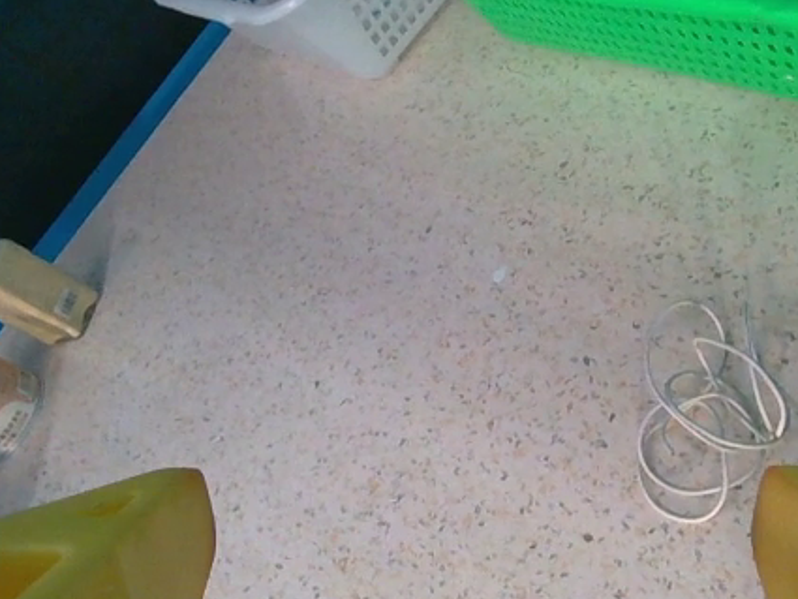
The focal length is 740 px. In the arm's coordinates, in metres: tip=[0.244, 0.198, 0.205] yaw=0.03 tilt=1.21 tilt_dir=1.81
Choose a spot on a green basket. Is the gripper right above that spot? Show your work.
Green basket: at (712, 40)
Where the gripper would land: below the image
Offset right in the image ~ 0.043 m
Offset up in the image ~ 0.233 m
Image right, in the arm's axes = (cos(yaw), sin(yaw)) = (cos(0.03), sin(0.03)) = (1.000, 0.030)
Image up, in the arm's axes = (-sin(yaw), cos(yaw)) = (-0.030, 1.000)
Move = offset right * image right + offset up * image up = 0.043 * (1.000, 0.030) + 0.233 * (-0.030, 1.000) = (0.036, 0.234) m
Goal = tip + move = (0.244, 0.198) + (0.036, 0.234) = (0.280, 0.432) m
Length of the move = sqrt(0.036**2 + 0.234**2) = 0.237 m
Lined up (within 0.02 m)? 0.237 >= 0.02, so no
